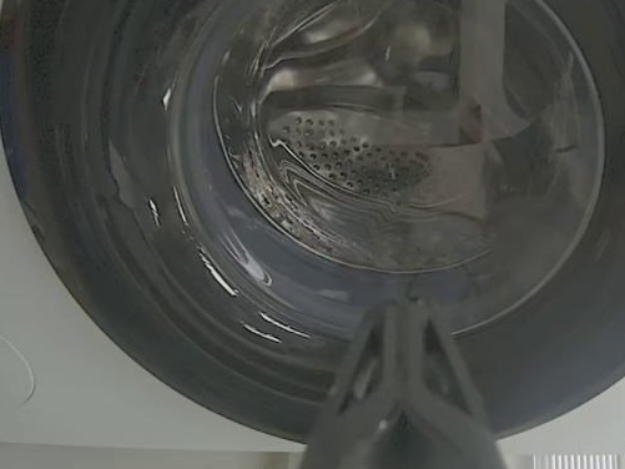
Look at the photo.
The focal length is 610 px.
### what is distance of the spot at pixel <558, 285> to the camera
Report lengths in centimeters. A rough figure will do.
45

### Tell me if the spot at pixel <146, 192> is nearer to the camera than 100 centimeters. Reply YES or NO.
YES

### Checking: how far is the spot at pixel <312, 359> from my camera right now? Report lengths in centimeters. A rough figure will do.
52

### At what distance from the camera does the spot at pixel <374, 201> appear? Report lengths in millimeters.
509

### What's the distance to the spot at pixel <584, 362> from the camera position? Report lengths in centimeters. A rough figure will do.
45

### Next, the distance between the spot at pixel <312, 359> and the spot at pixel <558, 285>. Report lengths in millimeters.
211

